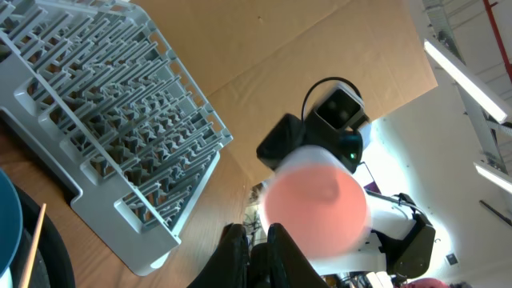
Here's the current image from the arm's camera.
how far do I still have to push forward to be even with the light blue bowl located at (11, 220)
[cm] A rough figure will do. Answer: approximately 14 cm
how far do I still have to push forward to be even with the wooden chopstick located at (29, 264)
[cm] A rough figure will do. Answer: approximately 13 cm
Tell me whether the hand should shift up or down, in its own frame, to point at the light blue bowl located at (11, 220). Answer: down
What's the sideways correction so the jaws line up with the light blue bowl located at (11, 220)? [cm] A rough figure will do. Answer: left 26 cm
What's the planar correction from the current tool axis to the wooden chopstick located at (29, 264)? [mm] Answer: left 254 mm; down 174 mm
